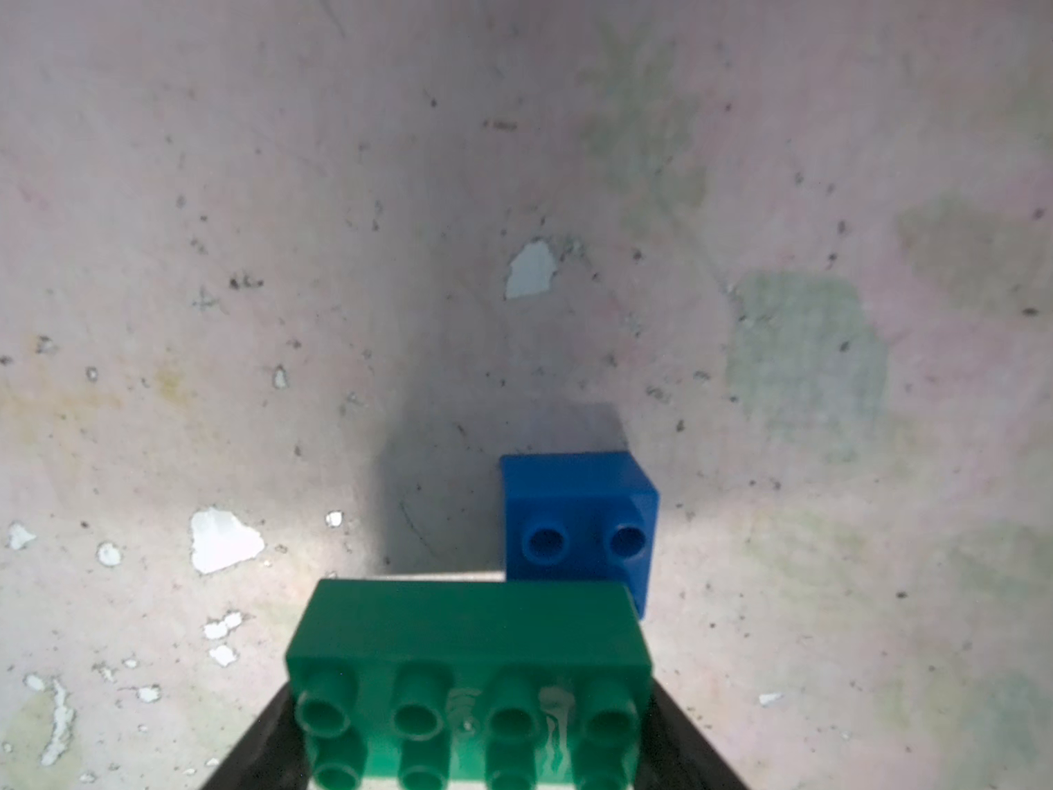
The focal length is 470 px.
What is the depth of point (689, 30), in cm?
8.3
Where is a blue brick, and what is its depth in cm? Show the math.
Position in the image: (578, 527)
Opposite edges: (505, 535), (654, 535)
Size in the image = 654 - 505 = 149 px
True size ≈ 3.0 cm
Depth = focal length × true size / size in the image = 470 × 3.0 / 149 = 9.5 cm
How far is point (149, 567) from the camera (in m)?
0.127
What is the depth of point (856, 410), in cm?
10.7
